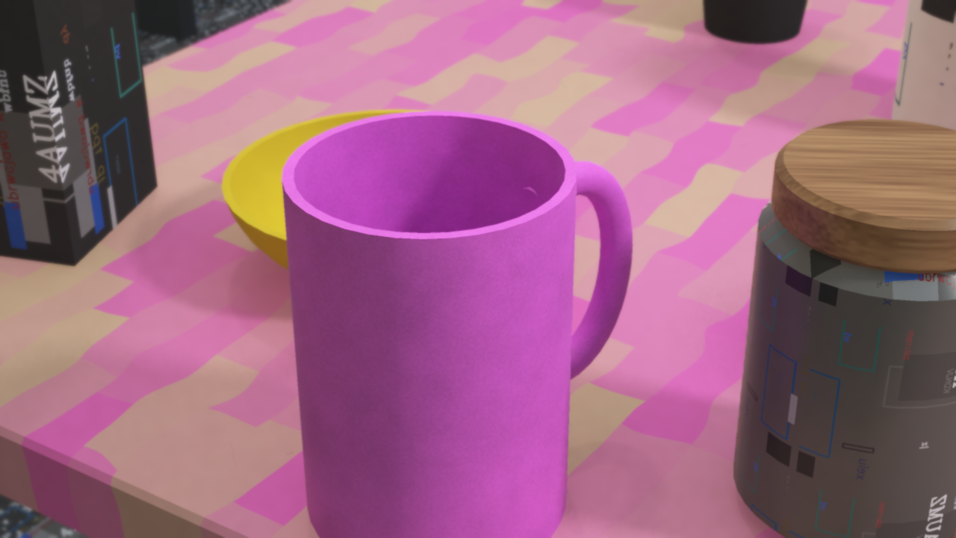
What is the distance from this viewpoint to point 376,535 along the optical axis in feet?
1.31

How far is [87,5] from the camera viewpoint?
21.32 inches

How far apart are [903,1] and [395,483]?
1.788ft

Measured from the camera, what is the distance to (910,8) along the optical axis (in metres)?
0.63

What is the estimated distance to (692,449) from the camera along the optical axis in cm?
45.5

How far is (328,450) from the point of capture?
39.5 centimetres

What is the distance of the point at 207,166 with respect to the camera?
635mm

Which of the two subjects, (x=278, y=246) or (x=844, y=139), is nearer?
(x=844, y=139)

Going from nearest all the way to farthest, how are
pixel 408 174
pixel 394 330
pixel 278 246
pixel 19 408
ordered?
1. pixel 394 330
2. pixel 408 174
3. pixel 19 408
4. pixel 278 246

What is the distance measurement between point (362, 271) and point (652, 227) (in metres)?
0.25

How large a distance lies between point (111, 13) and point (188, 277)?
0.349 feet

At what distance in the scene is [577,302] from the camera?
0.53m

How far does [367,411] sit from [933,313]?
0.474ft

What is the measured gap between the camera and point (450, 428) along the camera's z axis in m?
0.38

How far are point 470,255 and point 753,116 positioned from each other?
1.173 feet

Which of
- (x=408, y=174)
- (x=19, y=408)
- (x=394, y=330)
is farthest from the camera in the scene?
(x=19, y=408)

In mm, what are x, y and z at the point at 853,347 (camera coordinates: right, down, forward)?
(95, 20, 370)

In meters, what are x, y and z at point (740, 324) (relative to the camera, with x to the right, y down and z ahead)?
(0.093, 0.020, 0.519)

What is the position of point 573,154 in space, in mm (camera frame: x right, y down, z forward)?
(42, -51, 645)

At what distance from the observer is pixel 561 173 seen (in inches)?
15.40

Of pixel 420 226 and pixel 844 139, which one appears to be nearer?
pixel 844 139

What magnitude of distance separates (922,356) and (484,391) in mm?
111

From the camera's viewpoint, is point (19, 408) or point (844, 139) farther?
point (19, 408)
